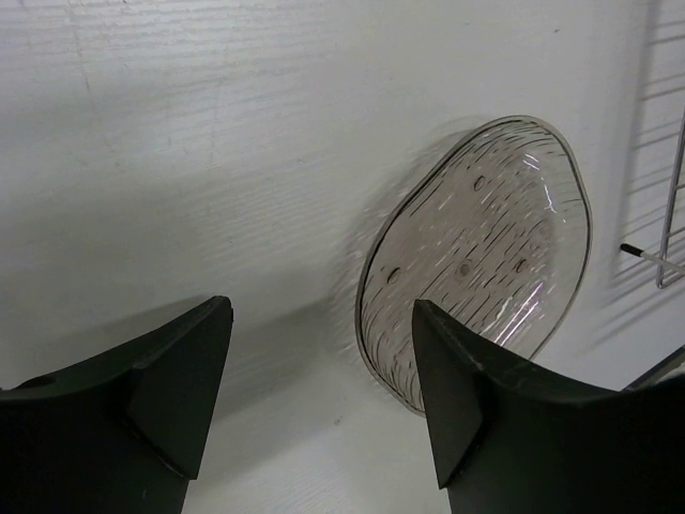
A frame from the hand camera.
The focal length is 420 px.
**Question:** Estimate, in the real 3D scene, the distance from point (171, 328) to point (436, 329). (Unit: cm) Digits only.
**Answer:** 7.0

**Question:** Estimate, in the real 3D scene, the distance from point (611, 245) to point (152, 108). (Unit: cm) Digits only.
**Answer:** 29.3

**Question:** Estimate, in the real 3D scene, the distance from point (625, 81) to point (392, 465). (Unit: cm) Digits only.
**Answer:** 25.9

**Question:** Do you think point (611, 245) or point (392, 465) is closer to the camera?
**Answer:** point (392, 465)

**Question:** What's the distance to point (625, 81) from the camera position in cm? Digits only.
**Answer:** 23.8

